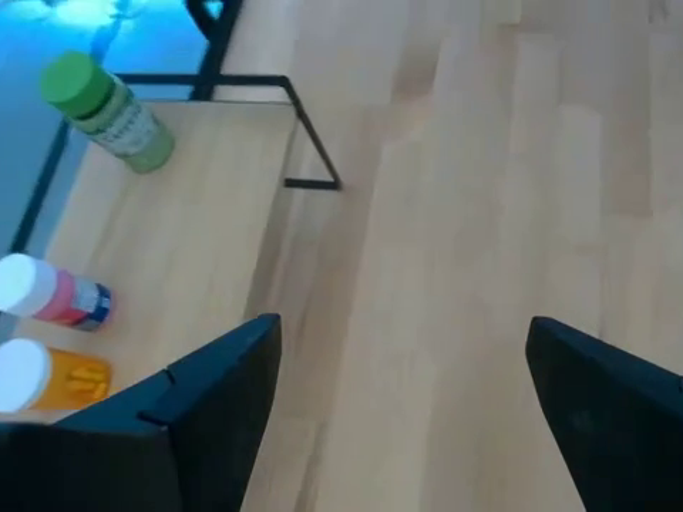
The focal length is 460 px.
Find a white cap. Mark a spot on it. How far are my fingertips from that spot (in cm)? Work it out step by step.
Where the fingertips would meet: pixel (406, 341), depth ≈ 11.0 cm
White cap: pixel (13, 377), depth ≈ 28.1 cm
Forward = object depth − fingertip depth = 28.1 − 11.0 = 17.1 cm
Right of the fingertips ≈ -22.6 cm
Down from the fingertips ≈ 5.3 cm
Total distance = √(forward² + right² + down²) = √(17.1² + (-22.6)² + 5.3²) = 28.8 cm
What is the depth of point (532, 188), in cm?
48.6
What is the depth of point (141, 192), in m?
0.391
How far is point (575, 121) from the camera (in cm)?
50.4
